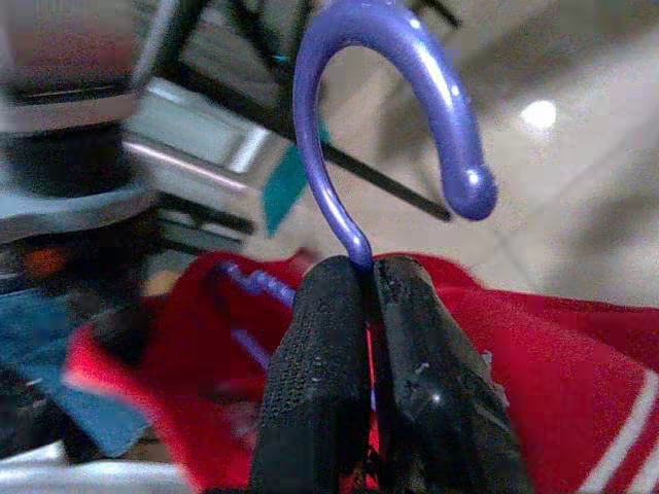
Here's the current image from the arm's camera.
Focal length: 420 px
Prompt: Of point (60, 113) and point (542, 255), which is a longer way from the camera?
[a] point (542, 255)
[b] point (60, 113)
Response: a

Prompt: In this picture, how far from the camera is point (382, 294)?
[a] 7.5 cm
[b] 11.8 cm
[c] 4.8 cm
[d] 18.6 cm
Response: a

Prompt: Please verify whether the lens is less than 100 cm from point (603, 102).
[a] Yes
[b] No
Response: a

